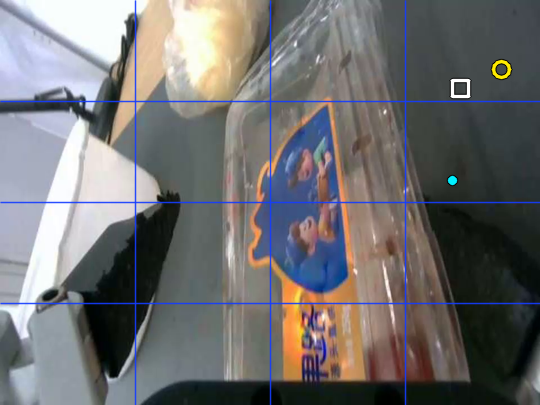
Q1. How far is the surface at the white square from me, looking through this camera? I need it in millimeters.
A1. 121 mm

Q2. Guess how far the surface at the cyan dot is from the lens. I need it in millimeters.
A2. 116 mm

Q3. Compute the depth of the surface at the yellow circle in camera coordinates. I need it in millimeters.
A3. 112 mm

